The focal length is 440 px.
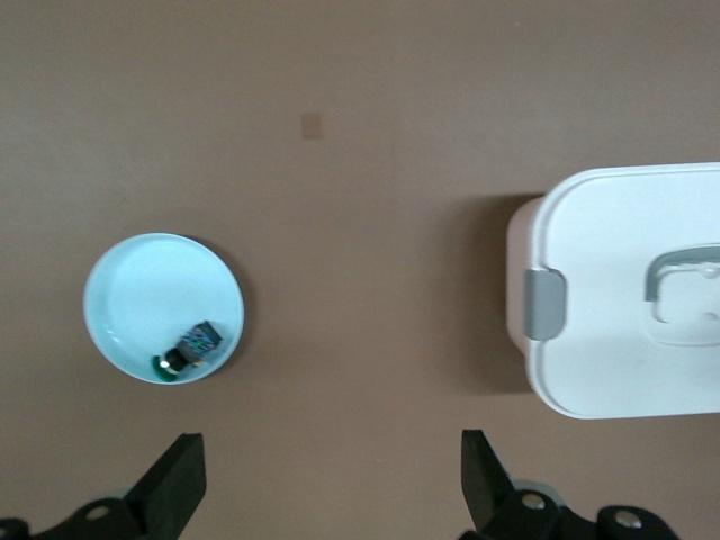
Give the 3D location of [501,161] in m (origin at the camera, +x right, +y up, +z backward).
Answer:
(0.165, 0.136, -0.521)

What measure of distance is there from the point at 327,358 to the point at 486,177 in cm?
29.6

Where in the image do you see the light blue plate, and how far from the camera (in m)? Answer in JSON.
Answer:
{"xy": [141, 296], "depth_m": 0.529}

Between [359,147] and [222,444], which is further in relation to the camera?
[222,444]

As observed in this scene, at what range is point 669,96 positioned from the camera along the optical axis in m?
0.516

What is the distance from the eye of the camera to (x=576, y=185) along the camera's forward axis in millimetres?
382

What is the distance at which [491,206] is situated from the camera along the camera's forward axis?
52.9 cm

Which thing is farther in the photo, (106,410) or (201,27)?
(106,410)

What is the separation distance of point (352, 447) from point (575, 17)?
1.934 feet

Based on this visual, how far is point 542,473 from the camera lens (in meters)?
0.588

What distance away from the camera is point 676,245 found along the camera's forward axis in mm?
394

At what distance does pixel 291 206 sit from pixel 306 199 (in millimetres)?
19

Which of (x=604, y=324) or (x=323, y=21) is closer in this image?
(x=604, y=324)

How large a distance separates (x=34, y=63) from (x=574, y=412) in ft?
2.241

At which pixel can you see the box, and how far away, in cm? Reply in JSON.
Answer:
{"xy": [629, 338], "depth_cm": 40.4}

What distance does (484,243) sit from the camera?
1.760 ft

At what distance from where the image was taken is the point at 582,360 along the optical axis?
405 millimetres

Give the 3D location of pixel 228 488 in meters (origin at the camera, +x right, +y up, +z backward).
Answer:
(-0.179, -0.285, -0.577)

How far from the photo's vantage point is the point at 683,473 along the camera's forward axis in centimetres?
59.6
